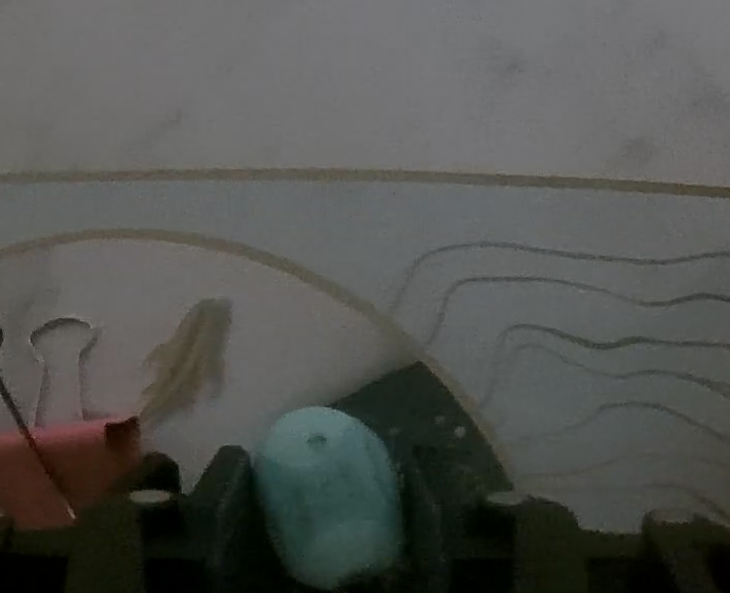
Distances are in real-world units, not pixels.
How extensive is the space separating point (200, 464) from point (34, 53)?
5.90 inches

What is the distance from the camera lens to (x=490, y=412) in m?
0.16

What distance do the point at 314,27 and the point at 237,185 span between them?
58mm

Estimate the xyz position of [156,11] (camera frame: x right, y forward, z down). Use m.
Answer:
(-0.065, 0.224, -0.090)

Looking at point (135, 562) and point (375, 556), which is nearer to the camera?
point (135, 562)

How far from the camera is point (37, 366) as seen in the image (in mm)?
172

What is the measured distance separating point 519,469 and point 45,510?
0.10 metres

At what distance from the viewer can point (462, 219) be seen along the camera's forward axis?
18.0 cm

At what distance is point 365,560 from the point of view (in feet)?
0.39

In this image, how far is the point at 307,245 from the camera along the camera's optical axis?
180 mm

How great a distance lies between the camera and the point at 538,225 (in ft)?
0.58

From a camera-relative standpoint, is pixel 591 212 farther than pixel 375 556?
Yes

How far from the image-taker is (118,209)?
0.19 m

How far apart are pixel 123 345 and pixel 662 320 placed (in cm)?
12.4

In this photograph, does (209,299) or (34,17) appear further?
(34,17)

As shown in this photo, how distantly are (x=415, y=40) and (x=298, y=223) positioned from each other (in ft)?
0.22

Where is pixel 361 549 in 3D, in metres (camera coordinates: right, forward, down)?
(0.000, 0.117, 0.040)

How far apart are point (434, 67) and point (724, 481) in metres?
0.13

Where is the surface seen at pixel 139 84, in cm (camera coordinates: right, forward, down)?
(-6.5, 21.0, -6.2)

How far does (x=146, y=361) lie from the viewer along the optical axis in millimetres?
170

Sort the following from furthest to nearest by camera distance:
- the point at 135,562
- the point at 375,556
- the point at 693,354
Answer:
1. the point at 693,354
2. the point at 375,556
3. the point at 135,562

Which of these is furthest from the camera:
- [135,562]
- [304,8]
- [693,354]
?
[304,8]

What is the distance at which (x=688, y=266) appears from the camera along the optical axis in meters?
0.17
